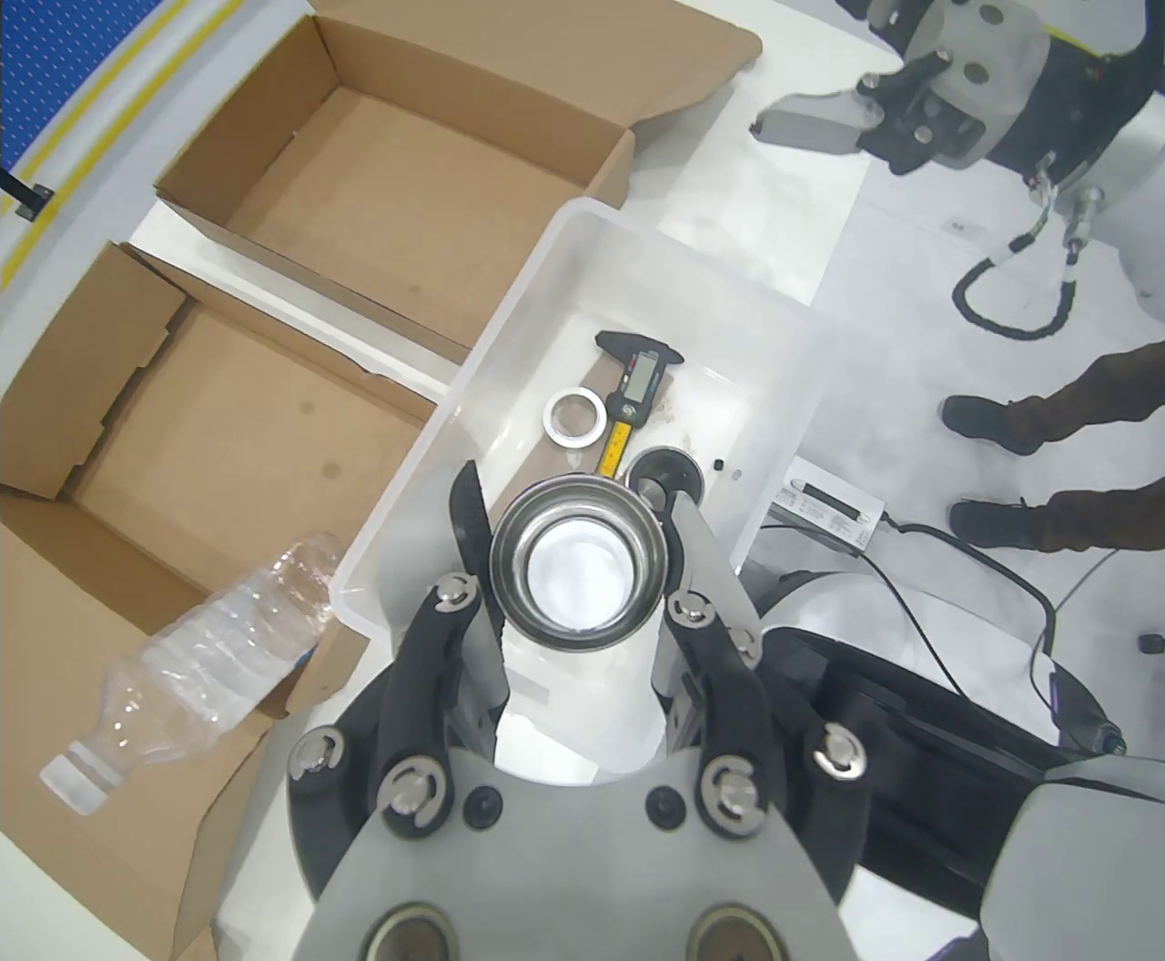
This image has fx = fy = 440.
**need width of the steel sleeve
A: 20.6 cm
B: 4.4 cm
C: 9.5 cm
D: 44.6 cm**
B

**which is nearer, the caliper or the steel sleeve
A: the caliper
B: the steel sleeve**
B

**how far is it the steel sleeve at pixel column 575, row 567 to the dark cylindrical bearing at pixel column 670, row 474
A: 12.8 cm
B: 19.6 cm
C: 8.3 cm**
B

